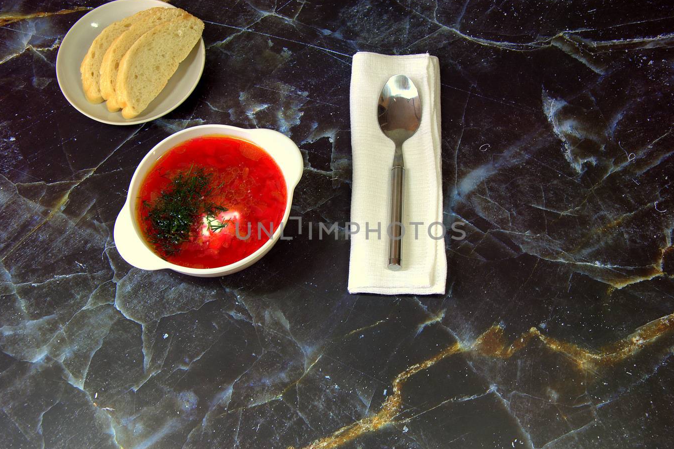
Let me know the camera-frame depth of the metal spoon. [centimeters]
around 63.4 cm

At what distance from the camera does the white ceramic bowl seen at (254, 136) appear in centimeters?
around 58.9 cm

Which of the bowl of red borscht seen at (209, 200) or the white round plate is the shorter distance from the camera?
the bowl of red borscht

